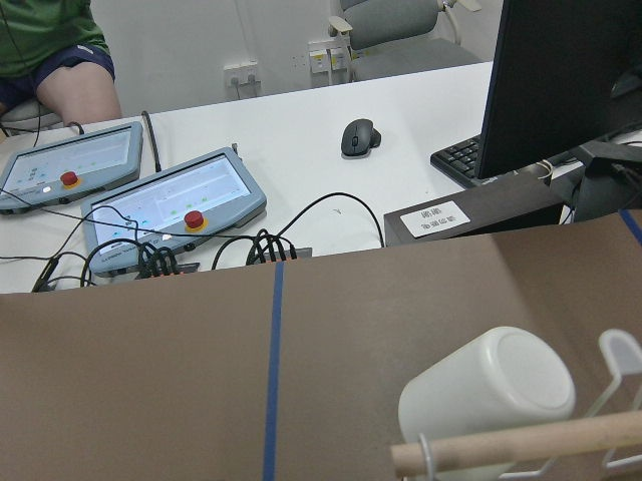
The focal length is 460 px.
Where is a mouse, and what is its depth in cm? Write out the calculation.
Pixel: (362, 135)
Edge pixels: (341, 149), (373, 128)
Size in the image = sqrt((373 - 341)^2 + (149 - 128)^2) = 38 px
Actual size: about 7.4 cm
Depth = focal length * actual size / size in the image = 460 * 7.4 / 38 = 89.6 cm
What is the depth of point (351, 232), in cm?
72.9
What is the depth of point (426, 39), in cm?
212.6
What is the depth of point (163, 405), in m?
0.437
